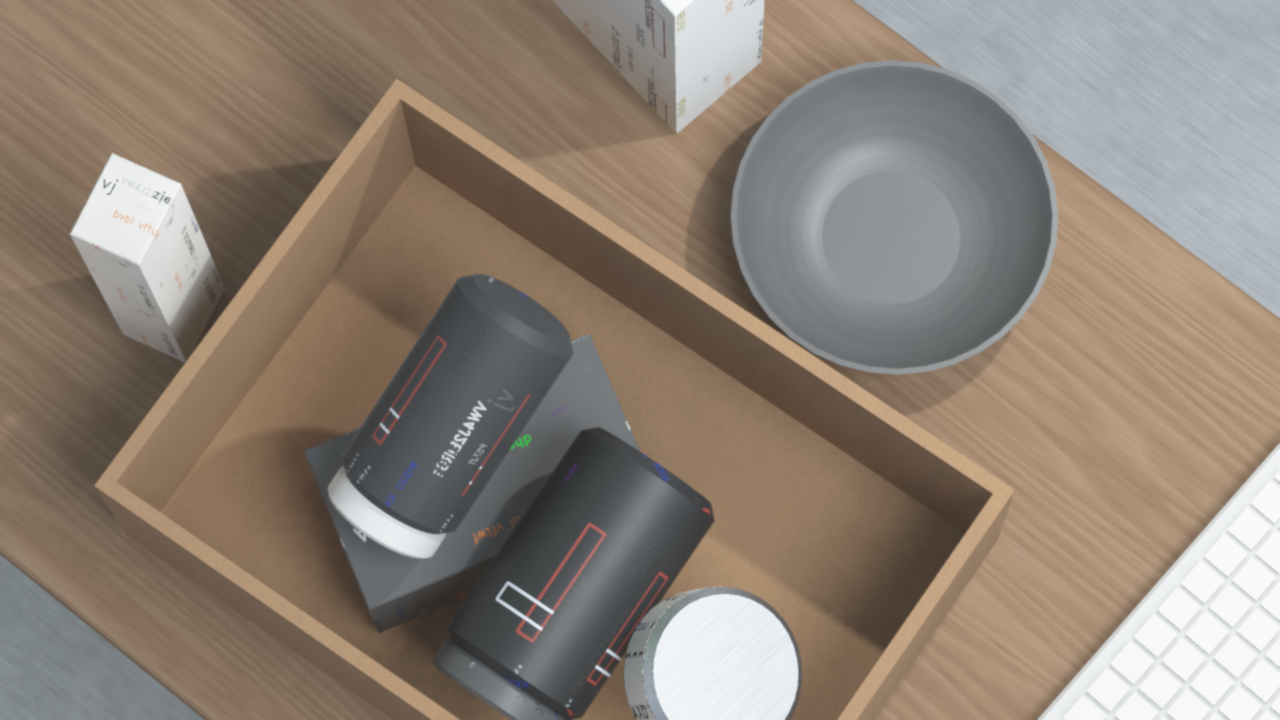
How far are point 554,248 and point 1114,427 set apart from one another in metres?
0.312

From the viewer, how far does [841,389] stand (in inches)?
81.63

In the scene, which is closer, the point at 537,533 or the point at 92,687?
the point at 537,533

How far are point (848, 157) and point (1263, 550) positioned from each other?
1.003 ft

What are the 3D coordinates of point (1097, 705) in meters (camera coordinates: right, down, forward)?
(0.237, 0.179, 2.139)

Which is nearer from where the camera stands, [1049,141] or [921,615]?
[921,615]

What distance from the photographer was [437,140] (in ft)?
7.033

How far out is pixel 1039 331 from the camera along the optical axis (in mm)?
2203

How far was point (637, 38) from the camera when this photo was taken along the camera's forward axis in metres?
2.147

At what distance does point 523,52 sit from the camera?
224.6 centimetres

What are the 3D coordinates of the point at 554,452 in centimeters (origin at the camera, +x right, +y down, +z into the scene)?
(-4.4, 4.7, 211.8)

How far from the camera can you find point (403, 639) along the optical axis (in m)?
2.164

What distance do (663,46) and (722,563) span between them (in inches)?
10.86

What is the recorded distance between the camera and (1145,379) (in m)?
2.196

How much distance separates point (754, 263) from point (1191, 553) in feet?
0.902

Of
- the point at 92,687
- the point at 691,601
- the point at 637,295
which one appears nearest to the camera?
the point at 691,601

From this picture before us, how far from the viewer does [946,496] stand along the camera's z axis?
2127mm
